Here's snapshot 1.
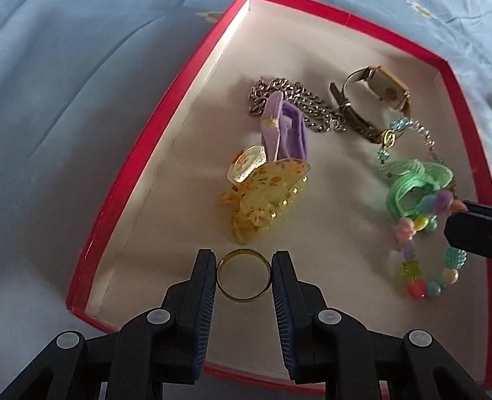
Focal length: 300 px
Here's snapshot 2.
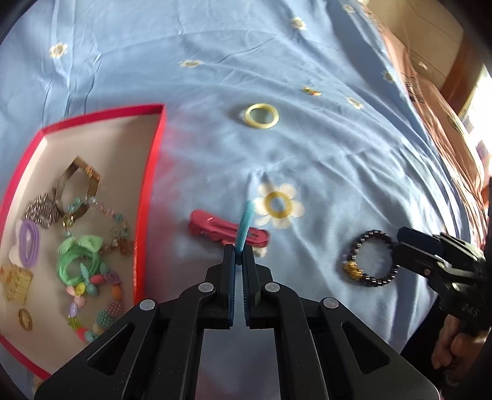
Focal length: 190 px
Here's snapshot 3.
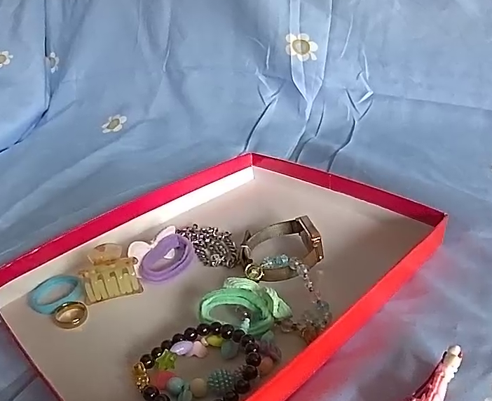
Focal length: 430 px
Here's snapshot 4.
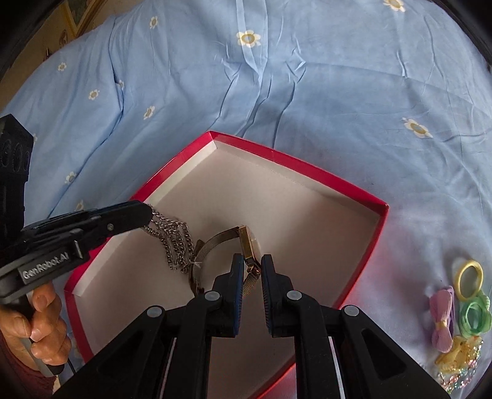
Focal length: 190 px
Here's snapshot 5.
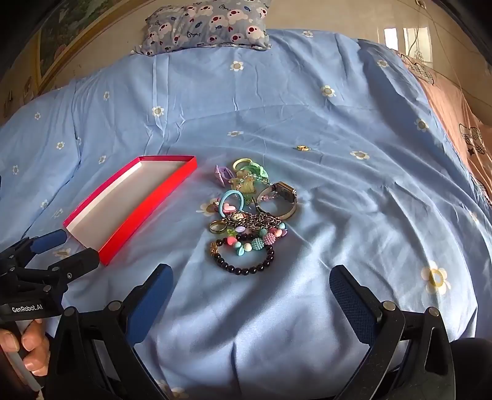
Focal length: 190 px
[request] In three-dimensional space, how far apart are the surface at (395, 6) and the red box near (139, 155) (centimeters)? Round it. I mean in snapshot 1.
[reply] 38 centimetres
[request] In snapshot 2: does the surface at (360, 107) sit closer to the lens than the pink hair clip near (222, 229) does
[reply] Nope
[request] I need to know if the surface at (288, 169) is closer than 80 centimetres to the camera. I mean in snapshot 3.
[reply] Yep
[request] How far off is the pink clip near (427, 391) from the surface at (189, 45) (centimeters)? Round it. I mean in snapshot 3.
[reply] 63 centimetres
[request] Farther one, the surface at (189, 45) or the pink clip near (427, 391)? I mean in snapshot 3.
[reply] The surface at (189, 45)
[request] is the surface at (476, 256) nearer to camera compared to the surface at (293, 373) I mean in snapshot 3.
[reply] Nope
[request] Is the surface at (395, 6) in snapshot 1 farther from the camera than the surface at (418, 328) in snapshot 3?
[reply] Yep
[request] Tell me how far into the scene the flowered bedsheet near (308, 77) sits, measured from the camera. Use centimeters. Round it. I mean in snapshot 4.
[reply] 26 centimetres
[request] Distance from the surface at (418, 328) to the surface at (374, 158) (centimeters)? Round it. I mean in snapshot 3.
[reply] 26 centimetres
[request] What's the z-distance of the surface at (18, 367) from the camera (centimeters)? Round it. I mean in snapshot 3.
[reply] 23 centimetres
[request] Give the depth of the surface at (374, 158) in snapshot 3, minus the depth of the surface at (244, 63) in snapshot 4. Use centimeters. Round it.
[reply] 18 centimetres
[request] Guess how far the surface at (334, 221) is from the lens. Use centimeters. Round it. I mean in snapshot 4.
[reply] 14 centimetres
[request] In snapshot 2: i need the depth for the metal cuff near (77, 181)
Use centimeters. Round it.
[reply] 15 centimetres
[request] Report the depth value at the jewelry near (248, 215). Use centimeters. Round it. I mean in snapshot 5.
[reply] 25 centimetres
